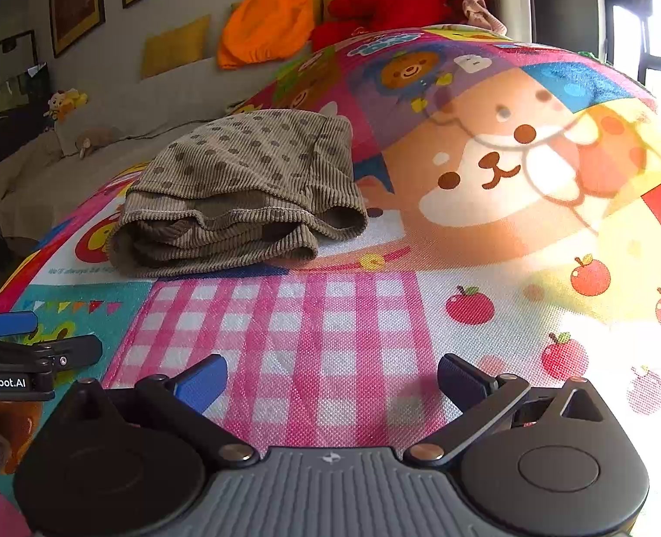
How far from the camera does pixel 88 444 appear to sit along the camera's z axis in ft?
0.153

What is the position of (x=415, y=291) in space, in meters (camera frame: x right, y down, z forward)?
(0.052, 0.014, 0.194)

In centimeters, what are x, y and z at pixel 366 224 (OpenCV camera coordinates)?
(2.7, -3.2, 23.9)

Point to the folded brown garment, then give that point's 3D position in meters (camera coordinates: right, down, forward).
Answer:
(241, 195), at (-0.067, -0.055, 0.233)

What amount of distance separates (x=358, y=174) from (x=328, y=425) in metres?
0.270

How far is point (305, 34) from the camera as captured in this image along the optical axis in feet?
2.865

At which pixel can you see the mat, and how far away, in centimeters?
(328, 326), 17.7 centimeters

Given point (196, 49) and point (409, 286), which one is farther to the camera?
point (196, 49)

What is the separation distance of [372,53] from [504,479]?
21.64 inches

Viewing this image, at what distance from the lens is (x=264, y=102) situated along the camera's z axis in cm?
72.6

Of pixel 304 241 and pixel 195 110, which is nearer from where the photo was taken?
pixel 304 241

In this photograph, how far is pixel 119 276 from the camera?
232 mm

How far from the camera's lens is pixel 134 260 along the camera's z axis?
0.769 feet

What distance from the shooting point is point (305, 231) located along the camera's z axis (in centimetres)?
21.9

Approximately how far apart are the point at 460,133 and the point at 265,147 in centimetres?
18.7

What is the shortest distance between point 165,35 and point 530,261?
66.82 inches

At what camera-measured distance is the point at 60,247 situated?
28.6cm

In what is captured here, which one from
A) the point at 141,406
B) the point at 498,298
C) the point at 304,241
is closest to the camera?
the point at 141,406

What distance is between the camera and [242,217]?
22.0 centimetres
